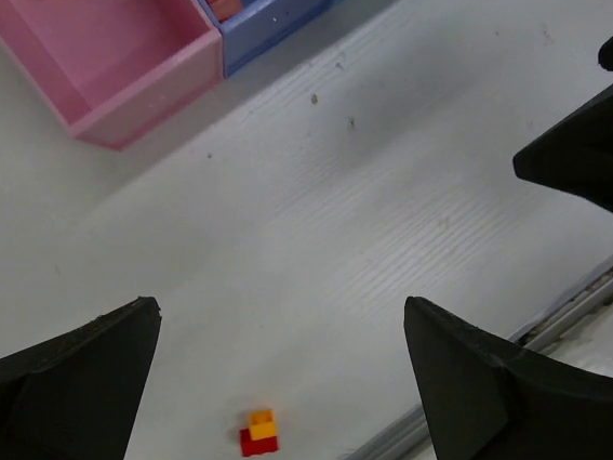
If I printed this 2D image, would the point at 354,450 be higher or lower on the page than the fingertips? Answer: Lower.
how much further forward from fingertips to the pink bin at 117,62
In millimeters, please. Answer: 147 mm.
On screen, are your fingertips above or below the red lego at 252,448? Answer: Above.
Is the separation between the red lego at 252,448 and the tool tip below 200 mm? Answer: Yes.
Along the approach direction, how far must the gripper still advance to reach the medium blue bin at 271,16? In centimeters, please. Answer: 12.7 cm.
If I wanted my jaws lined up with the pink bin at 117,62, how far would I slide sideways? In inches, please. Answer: Left: 3.6 in.
